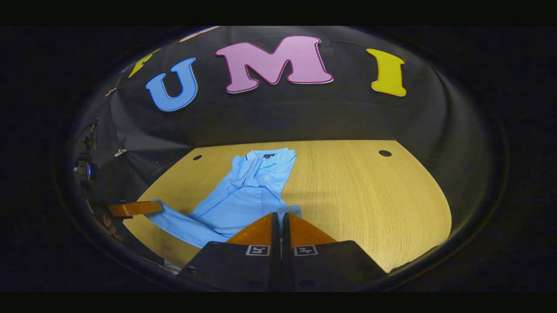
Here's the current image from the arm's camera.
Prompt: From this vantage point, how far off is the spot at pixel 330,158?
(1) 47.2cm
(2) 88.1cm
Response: (1) 47.2cm

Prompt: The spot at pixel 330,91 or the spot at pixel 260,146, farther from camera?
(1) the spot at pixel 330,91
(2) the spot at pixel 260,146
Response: (2) the spot at pixel 260,146

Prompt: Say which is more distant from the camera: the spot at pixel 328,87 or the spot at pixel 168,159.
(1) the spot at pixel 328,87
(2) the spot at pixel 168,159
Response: (2) the spot at pixel 168,159

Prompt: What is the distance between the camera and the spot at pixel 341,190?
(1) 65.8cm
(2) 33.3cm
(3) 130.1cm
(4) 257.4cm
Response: (2) 33.3cm

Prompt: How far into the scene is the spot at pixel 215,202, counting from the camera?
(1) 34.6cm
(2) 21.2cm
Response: (1) 34.6cm

